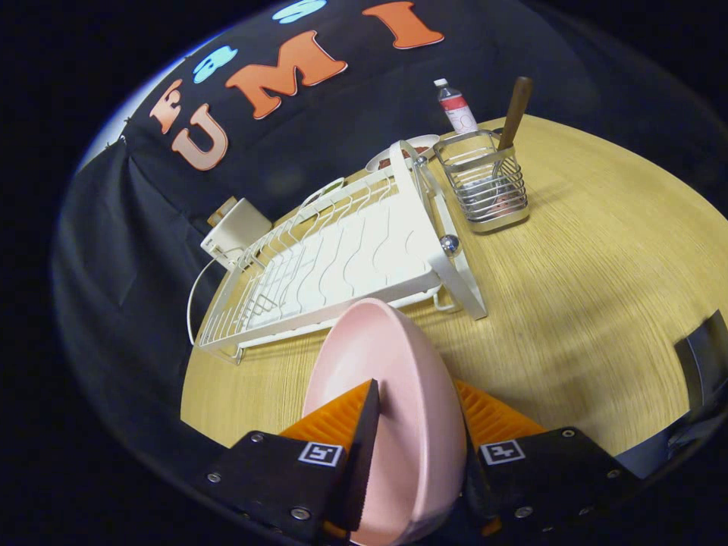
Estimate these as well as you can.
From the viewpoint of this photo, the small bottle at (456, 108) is 39 cm away.
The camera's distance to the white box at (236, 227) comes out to 60 cm.
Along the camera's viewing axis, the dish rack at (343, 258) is 33 cm out.
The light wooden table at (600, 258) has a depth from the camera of 13 cm.
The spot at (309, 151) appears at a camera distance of 68 cm.
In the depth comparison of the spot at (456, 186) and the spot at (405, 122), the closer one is the spot at (456, 186).
